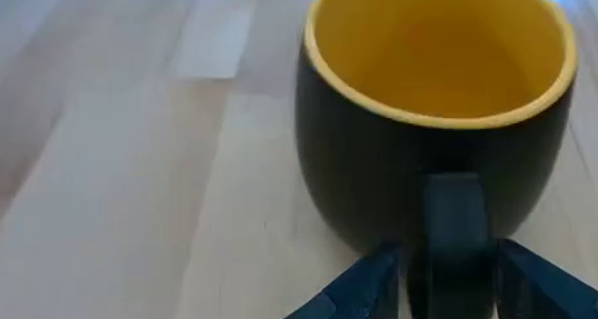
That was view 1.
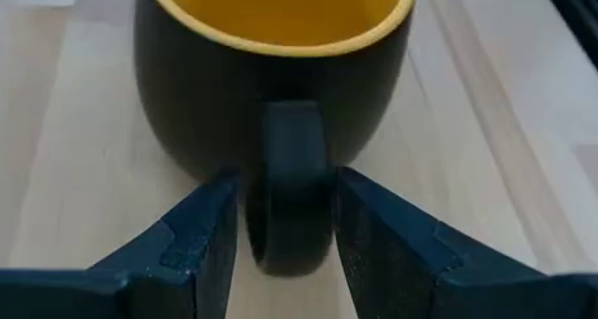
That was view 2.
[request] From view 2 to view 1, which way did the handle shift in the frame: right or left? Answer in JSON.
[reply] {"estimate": "right"}
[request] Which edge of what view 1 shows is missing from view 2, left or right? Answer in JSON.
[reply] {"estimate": "left"}
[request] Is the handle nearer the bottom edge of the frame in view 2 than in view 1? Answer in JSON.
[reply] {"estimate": "no"}
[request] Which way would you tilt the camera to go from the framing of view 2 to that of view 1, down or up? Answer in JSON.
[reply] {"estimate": "up"}
